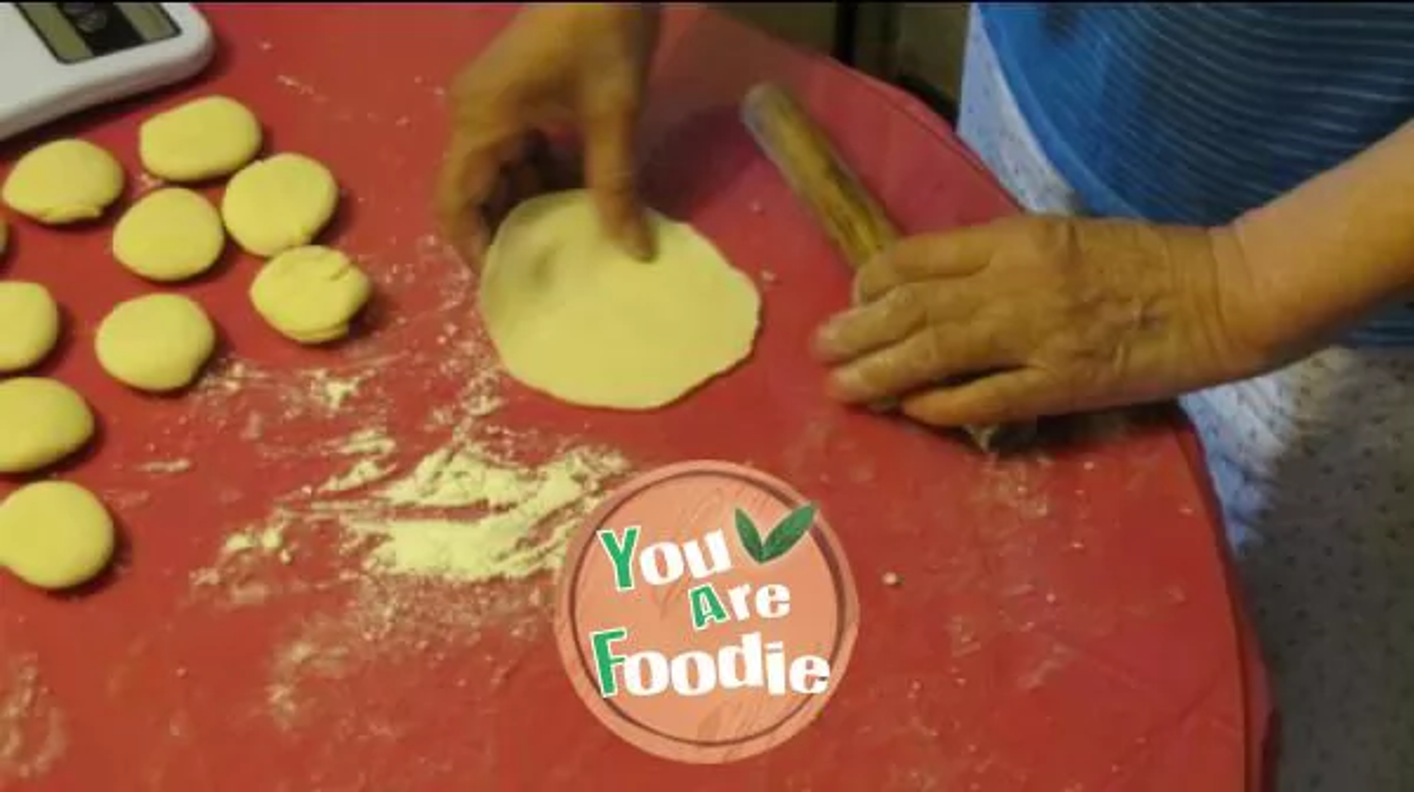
Side to side, the width of the wooden rolling pin is about 1in.
The wooden rolling pin is at a depth of 43in.
Size-wise, of the wooden rolling pin and the pale yellow dough ball near [199, 140], the bigger one is the wooden rolling pin.
distance from the pale yellow dough ball near [199, 140] to the wooden rolling pin near [837, 206] is roughly 11in
